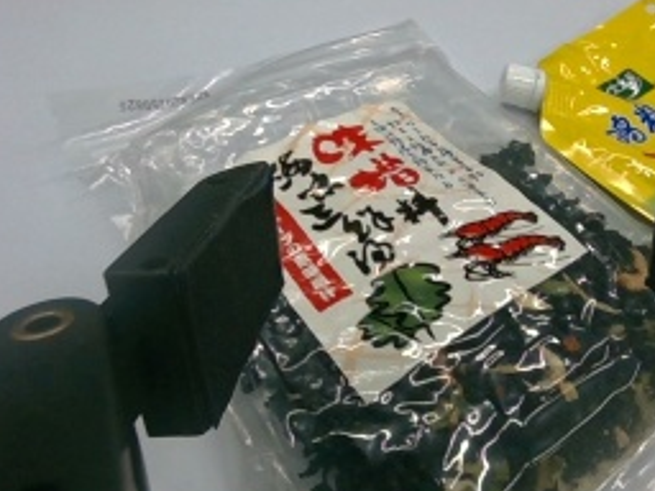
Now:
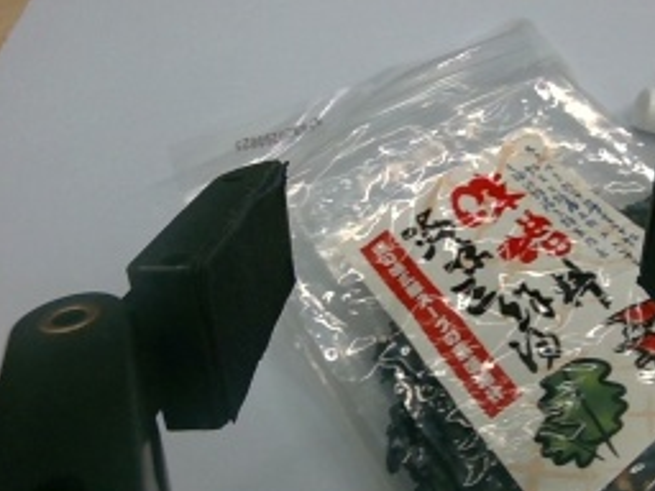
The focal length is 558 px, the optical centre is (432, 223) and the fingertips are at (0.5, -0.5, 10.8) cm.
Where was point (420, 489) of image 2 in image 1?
[247, 379]
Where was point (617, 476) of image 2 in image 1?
[432, 355]
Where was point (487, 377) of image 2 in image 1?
[322, 279]
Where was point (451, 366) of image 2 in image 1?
[290, 272]
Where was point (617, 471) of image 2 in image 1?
[433, 351]
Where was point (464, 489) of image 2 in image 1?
[285, 373]
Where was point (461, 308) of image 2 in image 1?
[307, 226]
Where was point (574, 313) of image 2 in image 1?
[412, 228]
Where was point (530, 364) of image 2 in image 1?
[364, 268]
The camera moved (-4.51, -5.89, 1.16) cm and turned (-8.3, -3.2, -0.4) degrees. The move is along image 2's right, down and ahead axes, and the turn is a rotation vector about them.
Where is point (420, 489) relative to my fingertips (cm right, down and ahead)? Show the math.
Same point in image 1: (247, 379)
Lens distortion: small
With the camera's turn undone = (247, 379) rotated by (8.3, 3.2, 0.4) degrees = (285, 292)
Shift in y = 292 - 489 = -197 px
Pixels from centre = 292 - 223 = 69 px
Depth = (focal length * move down - pixels from centre * move ahead) / shift = (558 * (-5.89) - 69 * 1.16) / (-197) = (-3286.62 - 80.04) / (-197) = -3366.66 / (-197) = 17.1 cm
Right of the camera = (x - centre x) * depth / focal length = (420 - 432) * 17.1 / 558 = -0.4 cm
Down from the camera = (y - centre y) * depth / focal length = (489 - 223) * 17.1 / 558 = 8.2 cm
Offset = (right, down, depth) - fingertips = (-0.4, 8.2, 17.1) - (0.5, -0.5, 10.8) = (-0.9, 8.7, 6.3) cm
Would closing now pinch that exact spot? no
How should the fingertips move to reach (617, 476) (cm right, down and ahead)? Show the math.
Same point in image 1: (432, 355)
Lens distortion: small
With the camera's turn undone = (432, 355) rotated by (8.3, 3.2, 0.4) degrees = (462, 272)
Shift in y = 272 - 476 = -204 px
Pixels from centre = 272 - 223 = 49 px
Depth = (focal length * move down - pixels from centre * move ahead) / shift = (558 * (-5.89) - 49 * 1.16) / (-204) = (-3286.62 - 56.84) / (-204) = -3343.46 / (-204) = 16.4 cm
Right of the camera = (x - centre x) * depth / focal length = (617 - 432) * 16.4 / 558 = 5.4 cm
Down from the camera = (y - centre y) * depth / focal length = (476 - 223) * 16.4 / 558 = 7.4 cm
Offset = (right, down, depth) - fingertips = (5.4, 7.4, 16.4) - (0.5, -0.5, 10.8) = (4.9, 7.9, 5.6) cm
Would closing now pinch that exact spot? no
